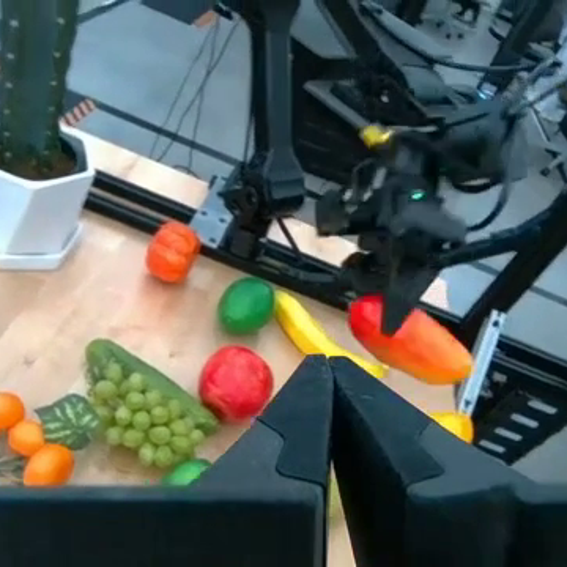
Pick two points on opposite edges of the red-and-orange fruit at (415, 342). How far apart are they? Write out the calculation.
Actual size ~ 12.1 cm
Opposite edges: (348, 311), (471, 368)
Apparent size = sqrt((471 - 348)**2 + (368 - 311)**2) = 136 px
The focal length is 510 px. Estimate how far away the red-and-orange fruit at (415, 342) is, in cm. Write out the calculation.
Depth = focal length * actual size / apparent size = 510 * 12.1 / 136 = 45.4 cm
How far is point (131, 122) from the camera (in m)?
2.577
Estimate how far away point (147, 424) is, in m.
0.483
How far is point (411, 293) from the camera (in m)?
0.436
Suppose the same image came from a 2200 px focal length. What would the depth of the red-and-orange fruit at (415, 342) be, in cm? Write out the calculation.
Depth = focal length * actual size / apparent size = 2200 * 12.1 / 136 = 195.7 cm
